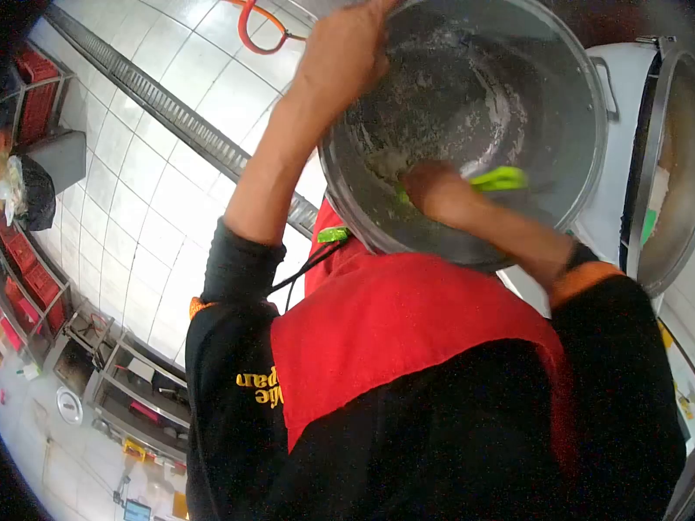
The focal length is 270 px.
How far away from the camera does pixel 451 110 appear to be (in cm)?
42.3

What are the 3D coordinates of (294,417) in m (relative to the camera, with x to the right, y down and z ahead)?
(-0.033, 0.093, 0.138)

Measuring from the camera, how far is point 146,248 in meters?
1.339

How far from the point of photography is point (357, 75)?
0.159 meters

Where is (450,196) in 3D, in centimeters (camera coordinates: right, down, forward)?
(11.0, -6.9, 26.5)

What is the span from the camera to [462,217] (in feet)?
0.838

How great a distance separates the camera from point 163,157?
3.442 ft

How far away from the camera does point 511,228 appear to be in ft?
0.727

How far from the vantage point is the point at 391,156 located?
1.534 feet

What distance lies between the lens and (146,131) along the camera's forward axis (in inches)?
39.57

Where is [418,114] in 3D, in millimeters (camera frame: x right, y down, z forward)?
(128, -274, 433)

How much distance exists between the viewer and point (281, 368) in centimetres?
16.8

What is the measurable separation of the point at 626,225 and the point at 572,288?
6.25 inches
